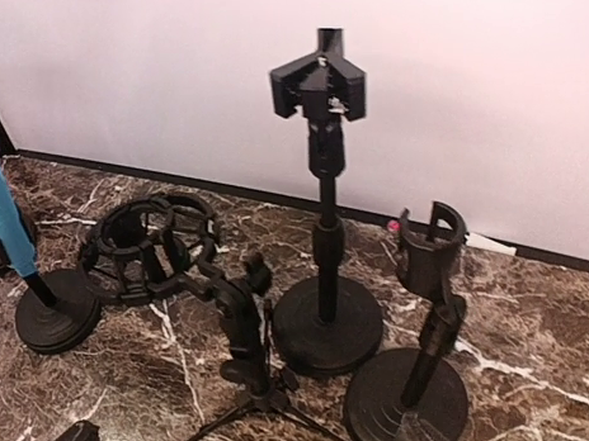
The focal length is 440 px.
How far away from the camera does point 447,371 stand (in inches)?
14.27

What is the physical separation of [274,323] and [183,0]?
0.347 meters

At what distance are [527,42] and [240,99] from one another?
315 millimetres

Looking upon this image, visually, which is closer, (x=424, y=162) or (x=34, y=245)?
(x=424, y=162)

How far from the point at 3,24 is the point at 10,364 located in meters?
0.490

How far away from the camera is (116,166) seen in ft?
2.111

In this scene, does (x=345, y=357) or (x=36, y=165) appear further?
(x=36, y=165)

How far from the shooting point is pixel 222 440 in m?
0.346

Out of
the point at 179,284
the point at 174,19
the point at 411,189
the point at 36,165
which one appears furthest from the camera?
the point at 36,165

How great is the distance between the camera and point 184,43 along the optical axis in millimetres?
452

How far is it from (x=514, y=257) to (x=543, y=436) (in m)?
0.207

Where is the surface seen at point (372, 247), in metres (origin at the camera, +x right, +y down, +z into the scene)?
(0.089, 0.031, 0.489)

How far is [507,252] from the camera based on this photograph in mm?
483

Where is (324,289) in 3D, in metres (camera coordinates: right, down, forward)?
(0.026, 0.059, 0.367)

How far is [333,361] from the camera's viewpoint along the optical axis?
0.379 meters

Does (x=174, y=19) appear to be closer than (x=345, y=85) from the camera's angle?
No

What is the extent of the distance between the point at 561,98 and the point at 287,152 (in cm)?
31.7

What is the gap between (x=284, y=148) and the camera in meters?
0.521

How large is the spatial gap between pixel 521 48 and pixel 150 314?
1.486 ft

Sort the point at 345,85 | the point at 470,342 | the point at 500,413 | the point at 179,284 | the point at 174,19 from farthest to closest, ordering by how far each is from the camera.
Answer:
the point at 174,19
the point at 470,342
the point at 500,413
the point at 179,284
the point at 345,85

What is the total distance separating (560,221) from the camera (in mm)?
451

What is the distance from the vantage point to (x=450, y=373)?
36.2 cm

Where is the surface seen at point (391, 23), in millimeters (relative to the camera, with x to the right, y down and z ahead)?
(92, -180, 367)
